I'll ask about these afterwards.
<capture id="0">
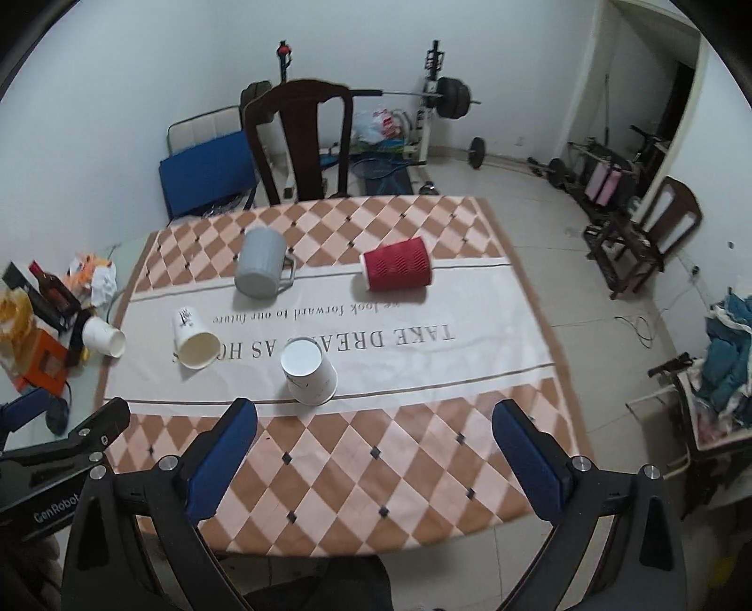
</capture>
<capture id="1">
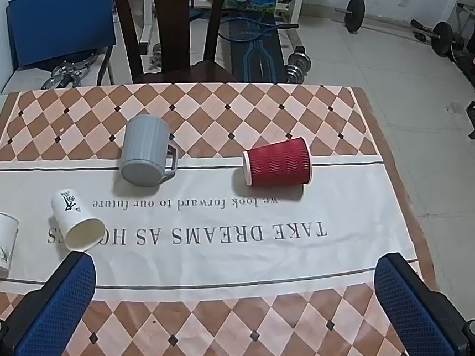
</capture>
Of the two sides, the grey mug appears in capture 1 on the left.
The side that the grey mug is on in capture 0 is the left.
